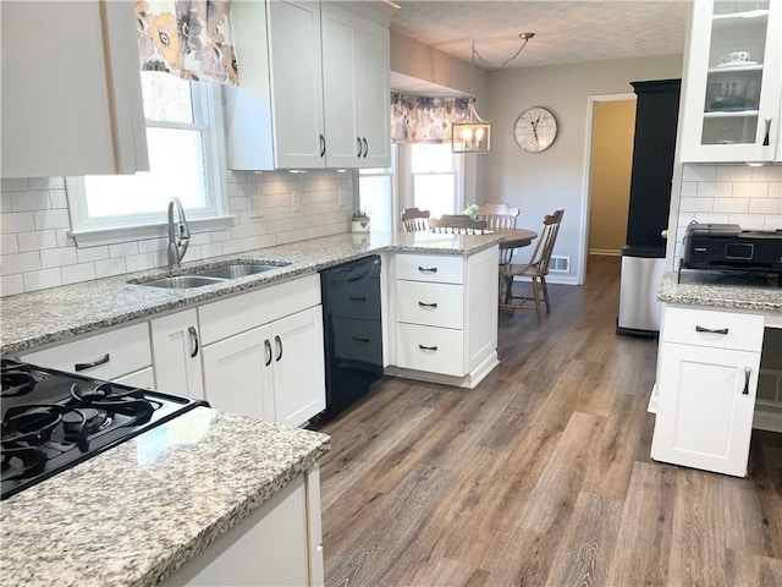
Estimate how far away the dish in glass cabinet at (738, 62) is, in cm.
255.5
